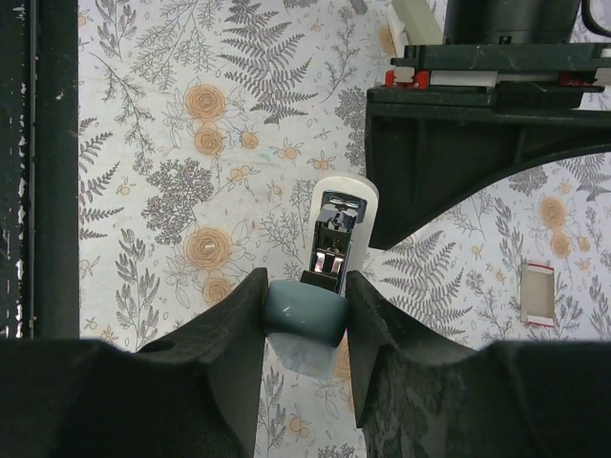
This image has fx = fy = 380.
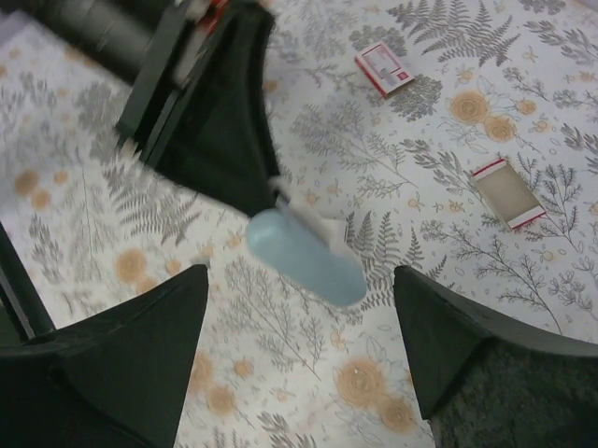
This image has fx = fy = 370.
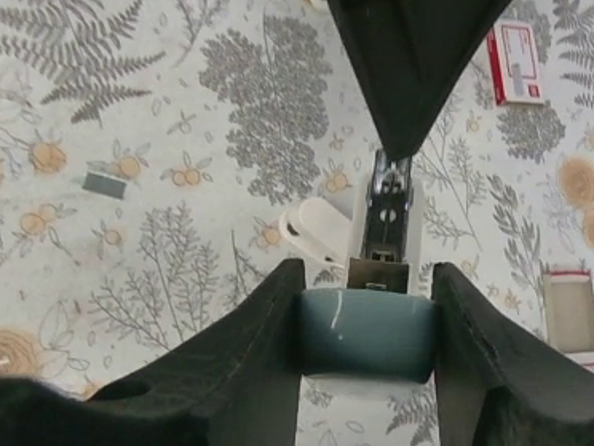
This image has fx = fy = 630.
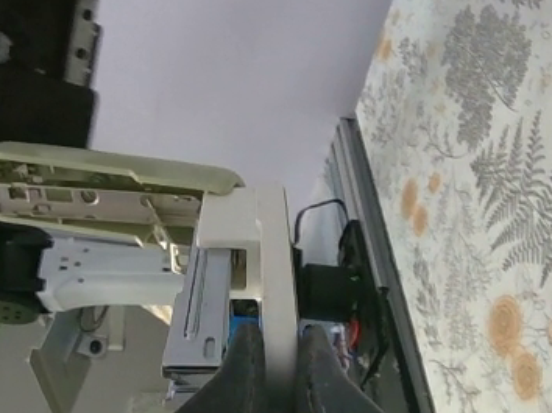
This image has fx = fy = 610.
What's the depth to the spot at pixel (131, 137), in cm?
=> 89.8 cm
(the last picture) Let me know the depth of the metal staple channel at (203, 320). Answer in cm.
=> 15.3 cm
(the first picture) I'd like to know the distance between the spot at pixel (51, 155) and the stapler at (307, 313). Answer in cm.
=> 32.8 cm
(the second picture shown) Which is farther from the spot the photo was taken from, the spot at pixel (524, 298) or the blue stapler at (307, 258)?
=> the spot at pixel (524, 298)
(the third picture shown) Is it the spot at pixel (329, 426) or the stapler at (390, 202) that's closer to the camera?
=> the stapler at (390, 202)
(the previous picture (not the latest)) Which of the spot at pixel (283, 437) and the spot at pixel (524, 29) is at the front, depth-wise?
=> the spot at pixel (283, 437)
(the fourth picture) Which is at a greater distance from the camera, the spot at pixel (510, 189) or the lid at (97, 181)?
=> the spot at pixel (510, 189)
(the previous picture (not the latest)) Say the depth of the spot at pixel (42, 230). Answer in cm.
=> 36.5 cm
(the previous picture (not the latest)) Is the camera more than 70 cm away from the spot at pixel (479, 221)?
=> no
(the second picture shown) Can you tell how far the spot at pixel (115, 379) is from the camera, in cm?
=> 7.7 cm
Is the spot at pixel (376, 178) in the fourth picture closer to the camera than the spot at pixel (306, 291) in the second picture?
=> no
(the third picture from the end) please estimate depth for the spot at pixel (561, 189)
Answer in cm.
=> 35.9 cm
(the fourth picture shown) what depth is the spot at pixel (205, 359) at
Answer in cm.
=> 14.1 cm
